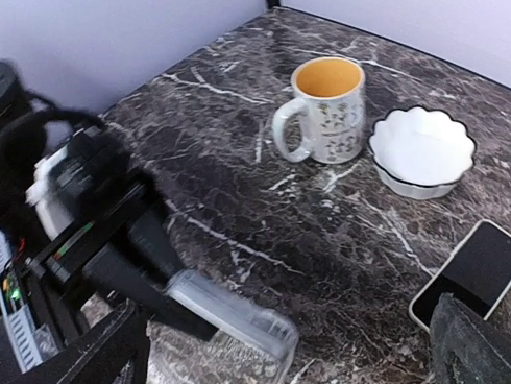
The image puts the phone case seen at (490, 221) at a depth of thirty-seven centimetres.
Compared with the fingertips, the phone case sits off to the side by twenty-three centimetres to the right.
